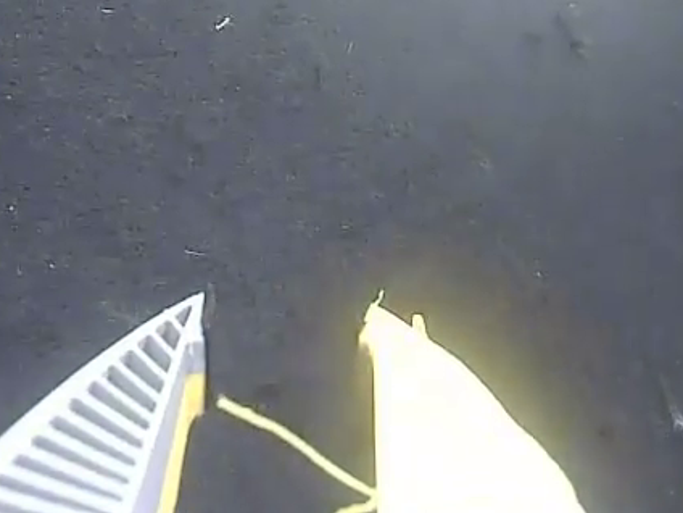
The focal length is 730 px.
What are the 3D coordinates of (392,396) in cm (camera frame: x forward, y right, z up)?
(10.8, 0.7, -2.0)

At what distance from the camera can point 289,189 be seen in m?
0.24

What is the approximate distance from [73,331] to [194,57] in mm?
107

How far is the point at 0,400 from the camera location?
17.3cm

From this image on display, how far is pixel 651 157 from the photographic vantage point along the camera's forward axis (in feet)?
1.12

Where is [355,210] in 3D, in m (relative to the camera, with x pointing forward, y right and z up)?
(0.248, 0.005, 0.016)

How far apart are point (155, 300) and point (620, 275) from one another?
184 mm

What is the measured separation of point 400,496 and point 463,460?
0.01m

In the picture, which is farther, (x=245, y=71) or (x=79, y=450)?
(x=245, y=71)

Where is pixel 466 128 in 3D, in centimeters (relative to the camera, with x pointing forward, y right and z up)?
(29.4, 5.0, 5.1)

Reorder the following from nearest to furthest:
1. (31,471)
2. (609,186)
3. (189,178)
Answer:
(31,471), (189,178), (609,186)

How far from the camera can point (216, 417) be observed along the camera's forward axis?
0.639ft

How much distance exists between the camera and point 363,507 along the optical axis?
0.664ft

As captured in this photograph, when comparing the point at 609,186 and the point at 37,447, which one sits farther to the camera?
the point at 609,186

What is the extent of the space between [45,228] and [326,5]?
0.497 feet

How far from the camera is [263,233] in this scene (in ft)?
0.74

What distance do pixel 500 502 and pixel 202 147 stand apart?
168mm

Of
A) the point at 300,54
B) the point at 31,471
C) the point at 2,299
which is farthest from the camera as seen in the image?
the point at 300,54

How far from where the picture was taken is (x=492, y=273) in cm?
26.3

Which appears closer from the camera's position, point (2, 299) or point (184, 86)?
point (2, 299)

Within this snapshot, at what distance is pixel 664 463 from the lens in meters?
0.26

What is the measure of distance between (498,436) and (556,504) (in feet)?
0.04

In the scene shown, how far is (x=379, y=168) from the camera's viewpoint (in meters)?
0.26
